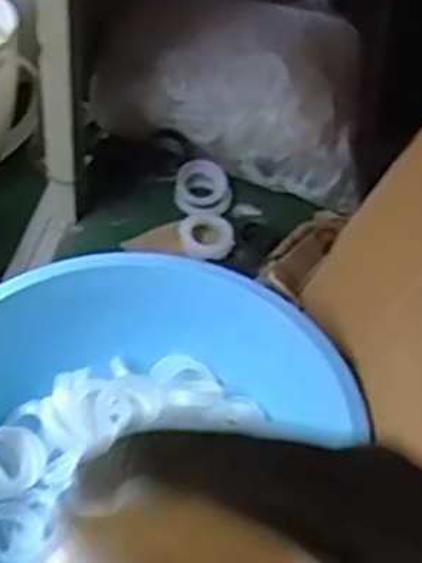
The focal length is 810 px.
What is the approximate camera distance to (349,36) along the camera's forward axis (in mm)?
1106

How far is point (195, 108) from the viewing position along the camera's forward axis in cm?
100.2

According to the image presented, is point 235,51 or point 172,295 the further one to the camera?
point 235,51

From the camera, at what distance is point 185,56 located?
992 mm

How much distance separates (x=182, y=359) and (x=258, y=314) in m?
0.098

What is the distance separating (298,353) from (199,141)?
393 millimetres

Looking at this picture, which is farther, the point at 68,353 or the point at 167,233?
the point at 167,233

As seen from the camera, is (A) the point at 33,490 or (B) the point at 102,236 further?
(B) the point at 102,236

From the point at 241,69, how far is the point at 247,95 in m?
0.029

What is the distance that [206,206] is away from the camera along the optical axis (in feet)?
3.266

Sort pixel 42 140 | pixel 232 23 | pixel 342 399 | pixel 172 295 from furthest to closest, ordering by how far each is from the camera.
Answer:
1. pixel 232 23
2. pixel 42 140
3. pixel 172 295
4. pixel 342 399

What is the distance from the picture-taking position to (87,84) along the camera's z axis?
102.6cm

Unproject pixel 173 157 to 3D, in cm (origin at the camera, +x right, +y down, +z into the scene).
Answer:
(-4.8, -15.3, 104.2)

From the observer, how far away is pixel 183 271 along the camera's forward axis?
2.378 feet

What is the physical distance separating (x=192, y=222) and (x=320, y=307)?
0.746ft

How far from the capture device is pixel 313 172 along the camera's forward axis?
1.008 meters

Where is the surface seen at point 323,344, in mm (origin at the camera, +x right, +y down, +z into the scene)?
(93, 54, 679)

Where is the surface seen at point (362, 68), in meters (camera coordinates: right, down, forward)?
(0.197, -0.277, 1.129)

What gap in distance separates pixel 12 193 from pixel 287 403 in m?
0.506

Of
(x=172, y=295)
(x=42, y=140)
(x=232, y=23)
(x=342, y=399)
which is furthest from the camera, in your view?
(x=232, y=23)

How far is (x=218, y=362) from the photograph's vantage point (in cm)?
76.6

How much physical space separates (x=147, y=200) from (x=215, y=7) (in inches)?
9.54

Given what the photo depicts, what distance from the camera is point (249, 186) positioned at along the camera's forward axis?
1064 millimetres
